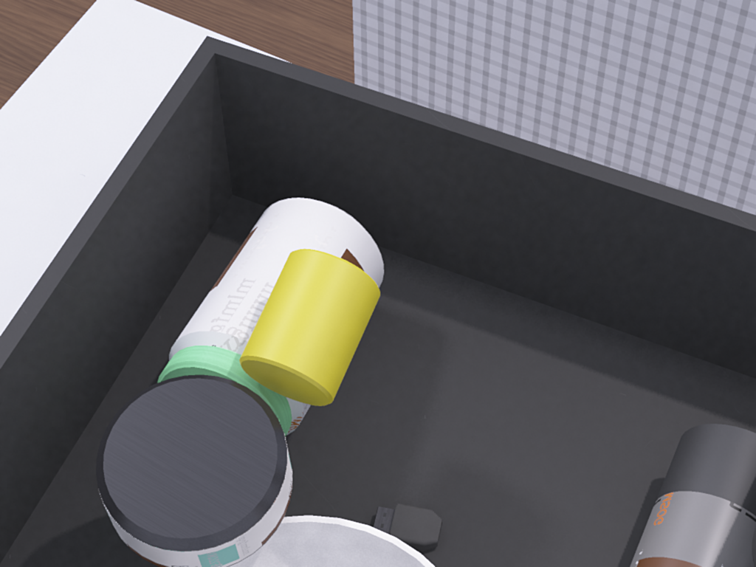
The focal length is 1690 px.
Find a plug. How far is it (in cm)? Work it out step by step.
Pixel: (410, 526)
Edge pixels: (375, 519), (439, 533)
Span in the image = sqrt((439 - 375)**2 + (533 - 519)**2) = 66 px
True span ~ 3.3 cm
Depth = focal length * true span / span in the image = 1690 * 3.3 / 66 = 84.5 cm
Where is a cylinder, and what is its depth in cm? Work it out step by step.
Pixel: (310, 327)
Edge pixels: (279, 394), (343, 259)
Span in the image = sqrt((343 - 279)**2 + (394 - 259)**2) = 149 px
True span ~ 7.1 cm
Depth = focal length * true span / span in the image = 1690 * 7.1 / 149 = 80.5 cm
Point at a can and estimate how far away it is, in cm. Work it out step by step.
Pixel: (195, 472)
Edge pixels: (96, 470), (291, 470)
Span in the image = 291 - 96 = 195 px
True span ~ 8.6 cm
Depth = focal length * true span / span in the image = 1690 * 8.6 / 195 = 74.5 cm
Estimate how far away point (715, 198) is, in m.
1.444
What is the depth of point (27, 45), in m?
2.060
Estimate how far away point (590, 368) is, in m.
0.895
